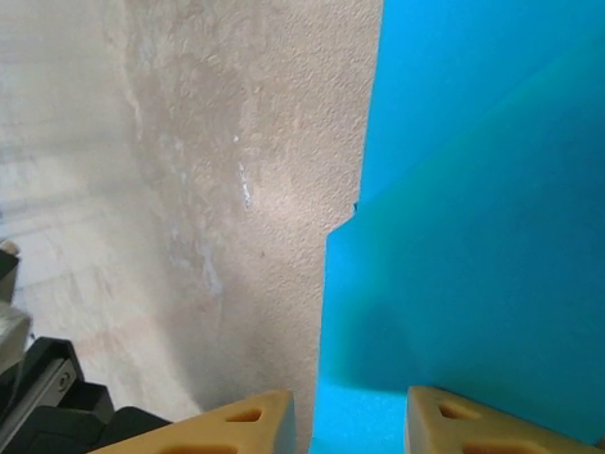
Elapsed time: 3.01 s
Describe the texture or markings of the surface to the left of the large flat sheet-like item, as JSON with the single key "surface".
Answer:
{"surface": "rough and mottled, with pale scuff marks"}
Relative to my gripper, is the spot at [559, 180] on the left or the right? Reply in plain English.
Answer:
Right, that's it.
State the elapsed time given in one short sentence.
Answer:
The elapsed time is 3.01 s.
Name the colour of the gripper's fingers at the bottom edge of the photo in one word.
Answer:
Orange
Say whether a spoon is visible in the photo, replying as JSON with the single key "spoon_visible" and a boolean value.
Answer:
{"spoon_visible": false}
